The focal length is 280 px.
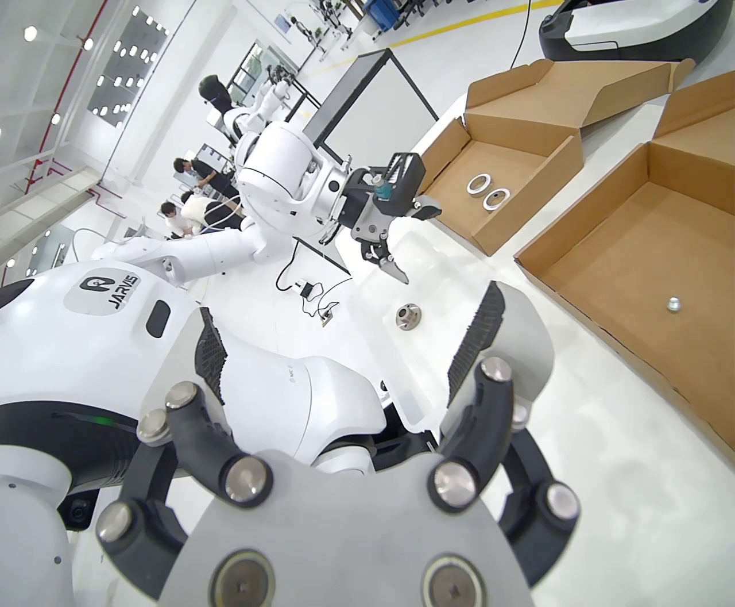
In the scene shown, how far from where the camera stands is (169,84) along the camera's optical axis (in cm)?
455.3

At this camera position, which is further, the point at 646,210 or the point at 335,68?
the point at 335,68

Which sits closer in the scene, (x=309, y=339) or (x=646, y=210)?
(x=646, y=210)

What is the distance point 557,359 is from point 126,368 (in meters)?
0.511

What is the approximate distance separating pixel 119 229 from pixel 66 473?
7.098 m

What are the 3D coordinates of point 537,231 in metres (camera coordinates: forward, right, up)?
(0.440, 0.305, 0.105)

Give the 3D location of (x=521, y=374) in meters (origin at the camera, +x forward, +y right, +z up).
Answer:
(0.079, 0.049, -0.023)

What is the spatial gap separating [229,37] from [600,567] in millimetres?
6569

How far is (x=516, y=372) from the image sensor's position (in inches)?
3.12

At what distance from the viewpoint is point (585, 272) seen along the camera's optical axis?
35.9 cm

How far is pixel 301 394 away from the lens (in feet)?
1.585

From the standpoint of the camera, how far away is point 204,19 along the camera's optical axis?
415.5 cm

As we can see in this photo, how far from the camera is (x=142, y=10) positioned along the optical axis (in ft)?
12.971

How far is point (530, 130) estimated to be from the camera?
18.71 inches

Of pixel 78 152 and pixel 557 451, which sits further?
pixel 78 152

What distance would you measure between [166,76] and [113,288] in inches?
247.76

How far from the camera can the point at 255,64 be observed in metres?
4.586

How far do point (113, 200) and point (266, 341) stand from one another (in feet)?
16.680

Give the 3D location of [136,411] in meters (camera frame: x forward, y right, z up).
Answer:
(0.289, -0.231, -0.124)

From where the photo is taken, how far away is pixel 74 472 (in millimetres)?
266

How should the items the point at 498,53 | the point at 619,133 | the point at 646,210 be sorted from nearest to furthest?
the point at 646,210, the point at 619,133, the point at 498,53

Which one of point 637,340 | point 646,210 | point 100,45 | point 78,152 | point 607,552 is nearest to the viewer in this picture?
point 607,552

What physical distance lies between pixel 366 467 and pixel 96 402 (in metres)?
0.425
